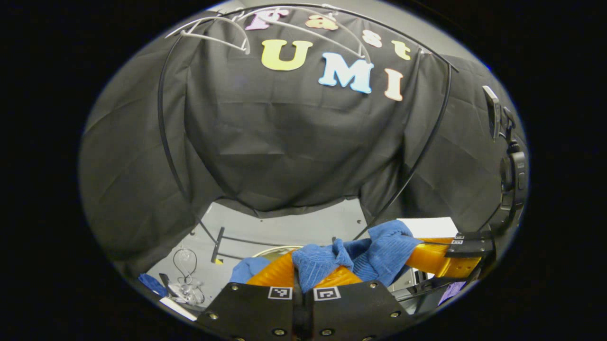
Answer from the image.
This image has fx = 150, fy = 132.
- Need depth of the spot at pixel (x=341, y=211) from the camera. Report lengths in metres. Number only.
= 1.218
- how far away is the spot at pixel (x=325, y=164) from the camera in this shot
Report lengths in metres. Number only.
= 1.021
- camera to the spot at pixel (x=205, y=268) distance pls
Report lengths in metres. Number only.
= 0.700
- Depth to the spot at pixel (x=388, y=135), please. Report lengths in metres. Number only.
= 1.007
- distance camera the spot at pixel (x=256, y=160)
Report lengths in metres. Number only.
= 0.951
